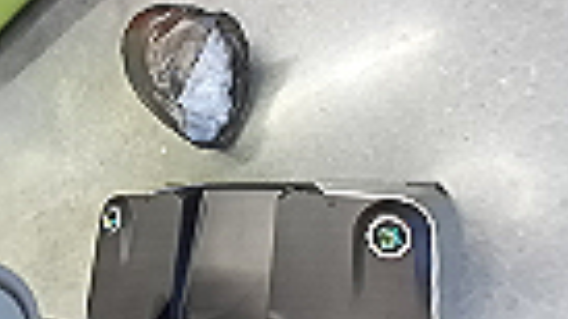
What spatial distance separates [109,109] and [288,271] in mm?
914

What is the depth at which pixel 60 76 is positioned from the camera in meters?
1.316

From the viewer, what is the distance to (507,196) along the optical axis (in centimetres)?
68.8

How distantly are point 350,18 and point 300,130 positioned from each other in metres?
0.269

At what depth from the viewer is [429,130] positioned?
29.87 inches

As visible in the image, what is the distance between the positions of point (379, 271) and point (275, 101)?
528mm

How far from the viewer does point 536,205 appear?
0.669m

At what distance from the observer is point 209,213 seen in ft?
2.274

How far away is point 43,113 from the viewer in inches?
52.99

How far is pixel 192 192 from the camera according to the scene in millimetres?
704

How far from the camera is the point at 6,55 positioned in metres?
1.487

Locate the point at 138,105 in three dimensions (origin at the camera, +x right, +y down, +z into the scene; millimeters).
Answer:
(-442, -164, 1126)

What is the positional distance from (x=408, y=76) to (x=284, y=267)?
47.8 centimetres

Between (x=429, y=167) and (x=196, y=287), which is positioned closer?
(x=196, y=287)

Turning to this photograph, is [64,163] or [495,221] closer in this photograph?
[495,221]

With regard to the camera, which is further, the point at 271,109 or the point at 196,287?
the point at 271,109

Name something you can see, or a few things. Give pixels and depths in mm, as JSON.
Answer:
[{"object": "dark trash bag", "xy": [188, 76], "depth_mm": 803}]

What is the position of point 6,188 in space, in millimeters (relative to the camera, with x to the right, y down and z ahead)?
(-1101, 115, 1425)
